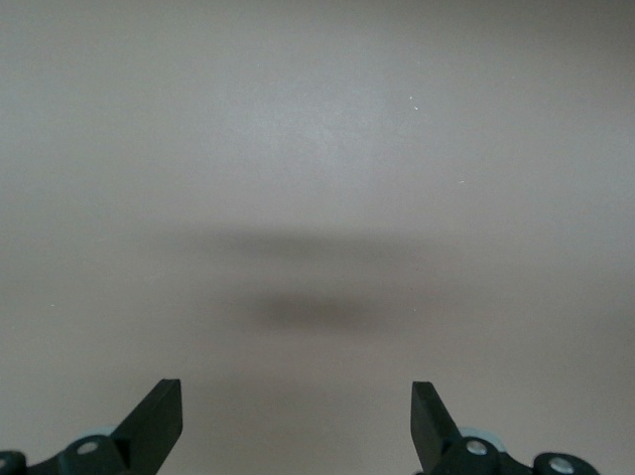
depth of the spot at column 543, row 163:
45cm.
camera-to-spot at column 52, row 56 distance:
43cm.
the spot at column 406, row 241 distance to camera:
46cm.
